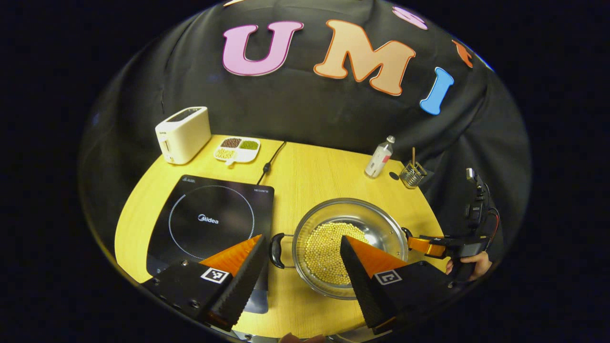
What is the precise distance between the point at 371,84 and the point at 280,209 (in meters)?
0.56

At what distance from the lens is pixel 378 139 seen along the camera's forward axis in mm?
625

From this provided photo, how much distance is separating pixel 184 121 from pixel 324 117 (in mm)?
503

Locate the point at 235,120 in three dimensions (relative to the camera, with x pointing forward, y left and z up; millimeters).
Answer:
(552, 293, 254)

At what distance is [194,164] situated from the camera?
0.42 m

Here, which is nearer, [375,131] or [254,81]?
[254,81]

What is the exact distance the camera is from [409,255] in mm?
303

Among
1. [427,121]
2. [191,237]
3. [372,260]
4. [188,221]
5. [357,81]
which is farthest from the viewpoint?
[427,121]

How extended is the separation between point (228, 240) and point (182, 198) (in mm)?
165

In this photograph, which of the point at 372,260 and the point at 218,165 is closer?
the point at 372,260

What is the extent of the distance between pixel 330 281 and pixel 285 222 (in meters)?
0.19

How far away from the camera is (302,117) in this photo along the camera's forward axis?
0.56m

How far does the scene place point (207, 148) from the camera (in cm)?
49.6

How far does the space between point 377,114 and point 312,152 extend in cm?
32.9

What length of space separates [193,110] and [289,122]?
0.41m

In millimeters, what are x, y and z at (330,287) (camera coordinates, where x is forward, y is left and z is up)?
(209, -48, -243)

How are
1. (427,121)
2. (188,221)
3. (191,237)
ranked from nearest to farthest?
(191,237)
(188,221)
(427,121)

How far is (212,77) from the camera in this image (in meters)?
0.39

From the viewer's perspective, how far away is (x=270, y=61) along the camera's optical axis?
0.37m

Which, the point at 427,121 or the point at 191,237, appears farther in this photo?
the point at 427,121

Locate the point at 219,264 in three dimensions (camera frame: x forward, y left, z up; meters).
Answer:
(0.079, 0.063, -0.075)

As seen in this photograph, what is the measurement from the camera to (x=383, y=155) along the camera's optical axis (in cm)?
48.2

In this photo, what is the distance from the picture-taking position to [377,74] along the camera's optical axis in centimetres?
37.8
